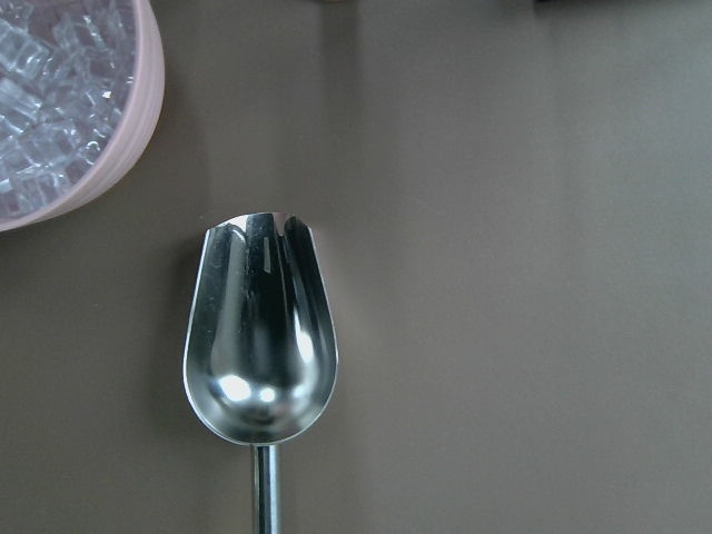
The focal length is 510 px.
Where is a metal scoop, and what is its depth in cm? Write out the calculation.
Pixel: (260, 361)
Edges: (184, 373), (335, 373)
Apparent size = 335 - 184 = 151 px
Physical size: about 9.4 cm
Distance from the camera = focal length * physical size / apparent size = 510 * 9.4 / 151 = 31.7 cm
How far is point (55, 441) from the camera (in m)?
0.369
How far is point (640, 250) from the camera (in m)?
0.333
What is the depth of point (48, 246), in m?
0.364
